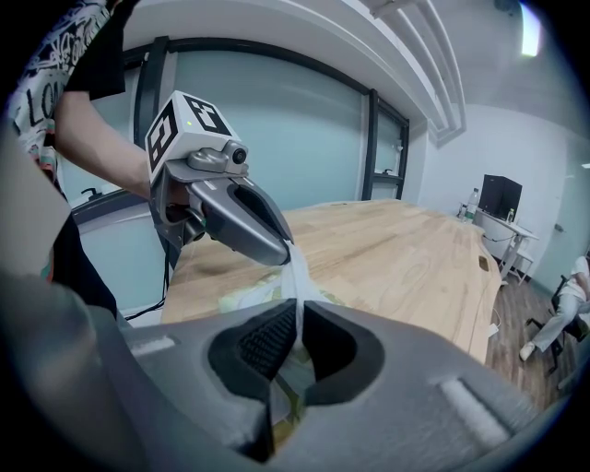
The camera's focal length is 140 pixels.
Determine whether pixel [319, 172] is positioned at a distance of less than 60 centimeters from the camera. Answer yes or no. No
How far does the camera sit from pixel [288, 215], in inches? 22.4 inches
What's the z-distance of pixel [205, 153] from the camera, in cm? 10.6 centimeters
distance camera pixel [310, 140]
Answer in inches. 36.8 inches
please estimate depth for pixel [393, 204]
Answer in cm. 85.5 centimeters
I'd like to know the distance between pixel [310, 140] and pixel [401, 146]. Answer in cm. 159.9 centimeters
